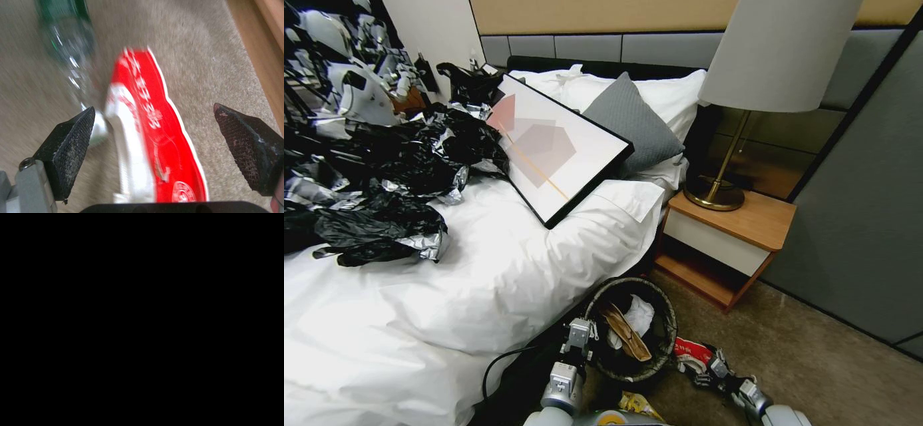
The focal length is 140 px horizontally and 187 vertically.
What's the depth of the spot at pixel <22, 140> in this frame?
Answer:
16.3cm.
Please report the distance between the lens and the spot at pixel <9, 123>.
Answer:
16.4cm.
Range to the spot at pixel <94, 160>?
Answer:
17.9cm.
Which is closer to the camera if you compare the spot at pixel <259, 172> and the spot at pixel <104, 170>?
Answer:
The spot at pixel <259, 172>.
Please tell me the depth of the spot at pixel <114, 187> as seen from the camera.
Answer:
17.6cm.
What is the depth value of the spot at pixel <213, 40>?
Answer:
31.9cm.
